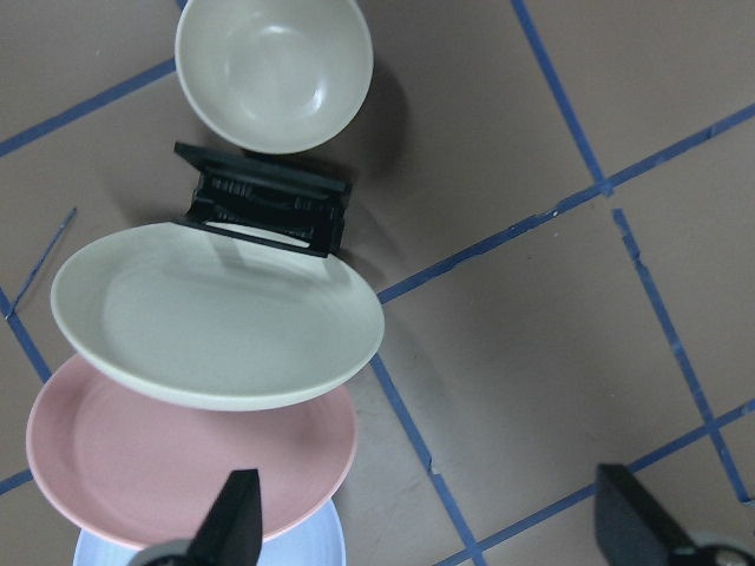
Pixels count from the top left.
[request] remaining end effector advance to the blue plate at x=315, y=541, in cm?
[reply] 26.8 centimeters.
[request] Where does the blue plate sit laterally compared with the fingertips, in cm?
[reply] Left: 6.6 centimeters.
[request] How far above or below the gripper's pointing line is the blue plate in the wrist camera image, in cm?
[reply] Down: 18.2 centimeters.
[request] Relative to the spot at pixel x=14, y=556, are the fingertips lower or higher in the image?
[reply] Higher.
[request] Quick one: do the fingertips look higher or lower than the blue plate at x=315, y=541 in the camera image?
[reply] Higher.
